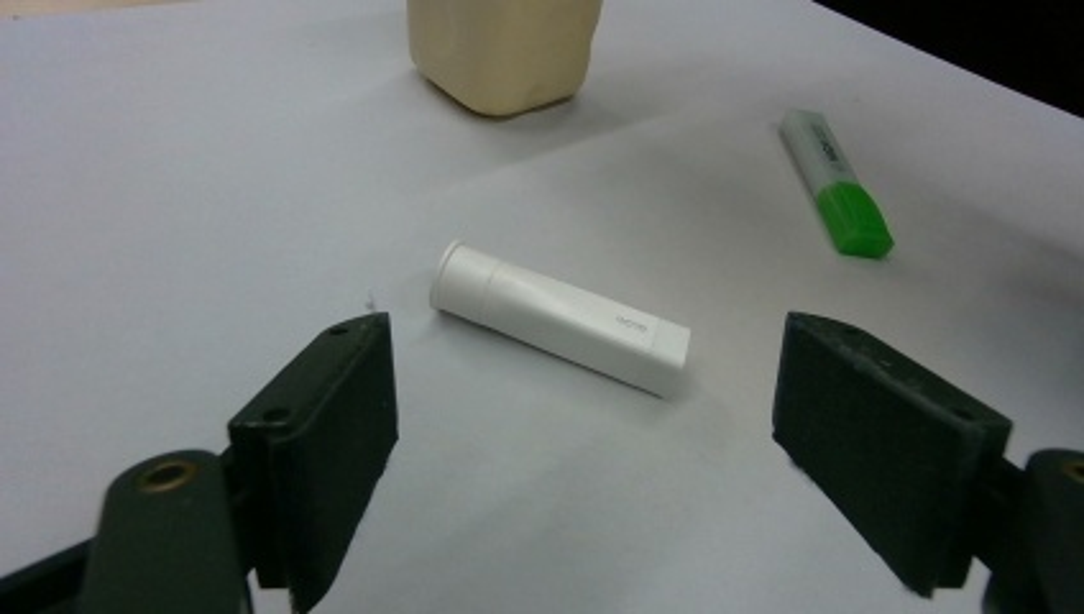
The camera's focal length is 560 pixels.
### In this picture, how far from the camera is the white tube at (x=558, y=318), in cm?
18.7 centimeters.

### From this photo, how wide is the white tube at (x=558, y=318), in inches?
0.9 inches.

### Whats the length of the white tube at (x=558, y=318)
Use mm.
88 millimeters.

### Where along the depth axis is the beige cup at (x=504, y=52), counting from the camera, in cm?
26.8 centimeters.

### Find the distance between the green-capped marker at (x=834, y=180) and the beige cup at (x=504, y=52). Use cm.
17.9 centimeters.

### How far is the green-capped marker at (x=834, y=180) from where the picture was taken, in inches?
11.2 inches.

